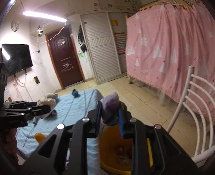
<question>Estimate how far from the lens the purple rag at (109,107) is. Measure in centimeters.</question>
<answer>10.4 centimeters</answer>
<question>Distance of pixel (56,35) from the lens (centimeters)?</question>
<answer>194.3 centimeters</answer>
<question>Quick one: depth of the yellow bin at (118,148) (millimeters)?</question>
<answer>366 millimeters</answer>
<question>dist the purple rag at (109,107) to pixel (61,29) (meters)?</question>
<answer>2.933 meters</answer>
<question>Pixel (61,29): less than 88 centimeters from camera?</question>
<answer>no</answer>
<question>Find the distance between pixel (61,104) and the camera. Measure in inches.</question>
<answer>13.6 inches</answer>
